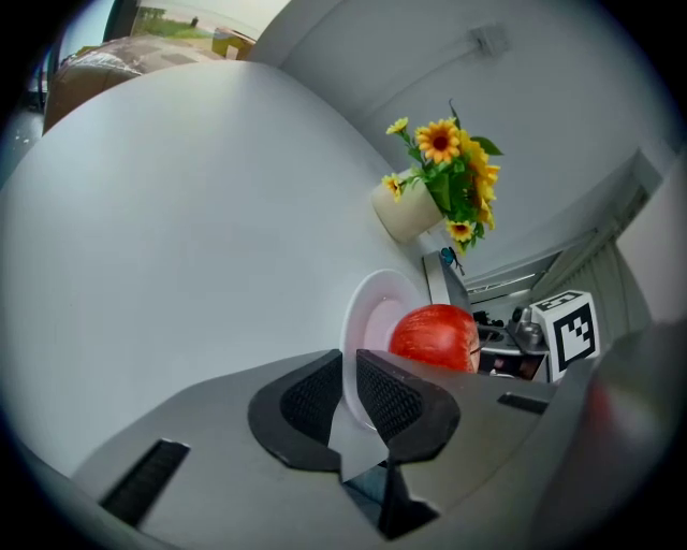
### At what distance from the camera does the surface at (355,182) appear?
I'd estimate 0.214 meters.

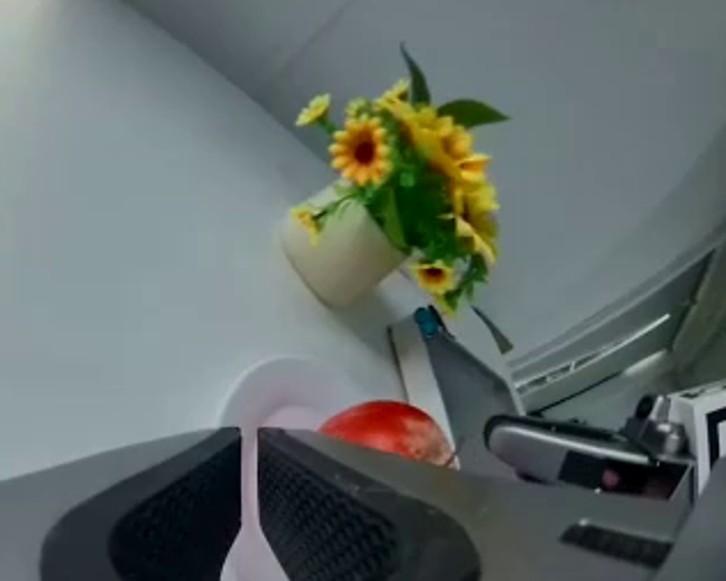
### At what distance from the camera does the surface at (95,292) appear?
I'd estimate 0.124 meters.

